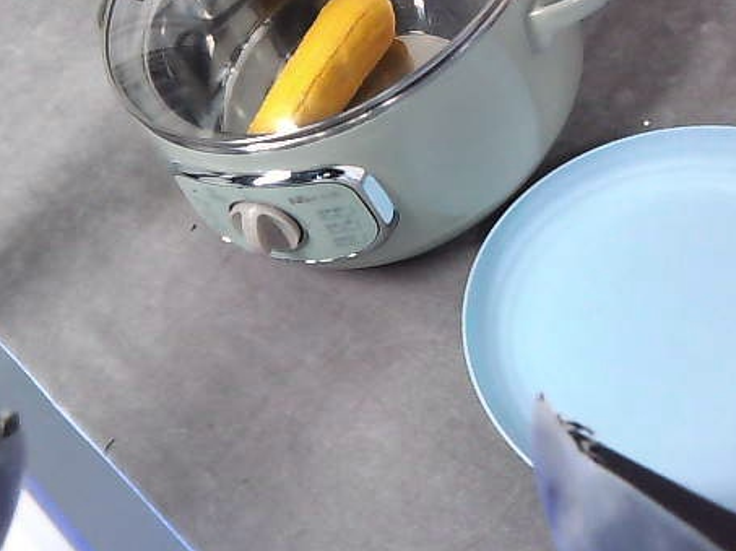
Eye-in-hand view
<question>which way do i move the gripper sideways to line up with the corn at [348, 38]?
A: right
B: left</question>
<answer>A</answer>
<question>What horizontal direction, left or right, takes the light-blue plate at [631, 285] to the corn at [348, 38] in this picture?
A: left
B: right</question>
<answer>A</answer>
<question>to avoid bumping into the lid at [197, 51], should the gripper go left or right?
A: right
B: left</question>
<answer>A</answer>
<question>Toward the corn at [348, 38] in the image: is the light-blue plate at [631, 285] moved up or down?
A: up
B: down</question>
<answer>A</answer>
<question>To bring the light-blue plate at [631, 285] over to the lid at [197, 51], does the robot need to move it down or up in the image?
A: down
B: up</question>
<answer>B</answer>
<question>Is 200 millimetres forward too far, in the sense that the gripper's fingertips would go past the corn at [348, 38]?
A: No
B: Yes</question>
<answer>A</answer>
